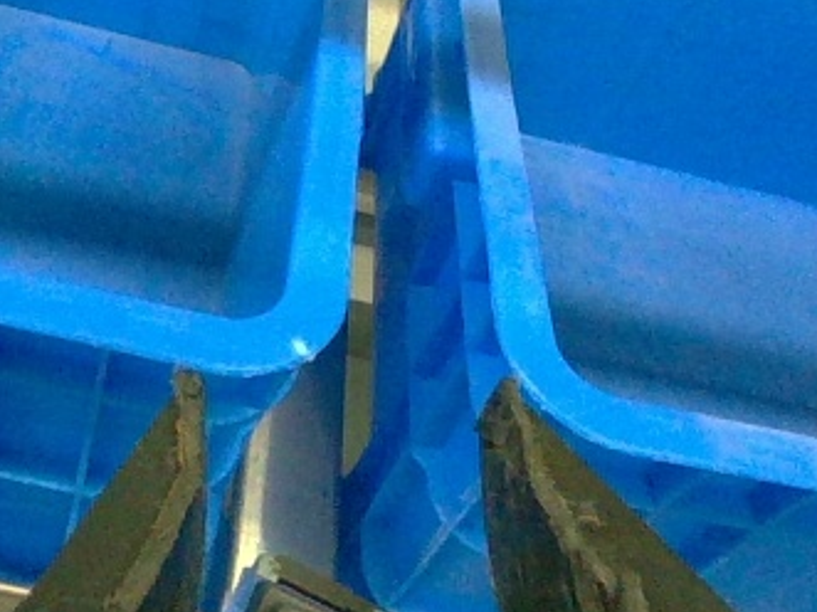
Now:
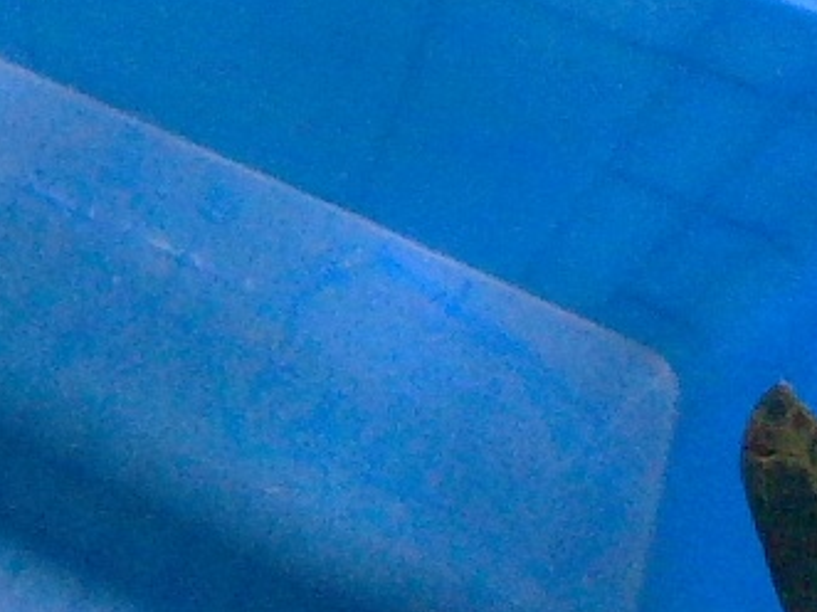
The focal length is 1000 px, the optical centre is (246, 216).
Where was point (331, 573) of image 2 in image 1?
[44, 189]
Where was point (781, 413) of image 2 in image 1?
on the gripper
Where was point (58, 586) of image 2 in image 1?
out of view
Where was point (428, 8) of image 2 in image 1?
out of view
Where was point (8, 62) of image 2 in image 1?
out of view
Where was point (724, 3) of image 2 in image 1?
out of view
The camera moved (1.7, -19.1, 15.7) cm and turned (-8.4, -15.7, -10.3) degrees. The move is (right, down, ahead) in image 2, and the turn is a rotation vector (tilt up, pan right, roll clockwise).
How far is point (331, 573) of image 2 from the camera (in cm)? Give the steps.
In image 1: (44, 189)
Lens distortion: small
With the camera's turn undone = (44, 189) rotated by (8.4, 15.7, 10.3) degrees = (340, 31)
Parallax in y = 31 - 573 = -542 px
Pixels from centre = 31 - 216 = -185 px
Depth = (focal length * move down - pixels from centre * move ahead) / parallax = (1000 * (-19.1) - (-185) * 15.7) / (-542) = (-19100 - (-2904.5)) / (-542) = -16195.5 / (-542) = 29.9 cm
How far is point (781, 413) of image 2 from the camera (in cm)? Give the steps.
In image 1: it moves with the camera, so can't triangulate
Depth by eye: about 9.8 cm
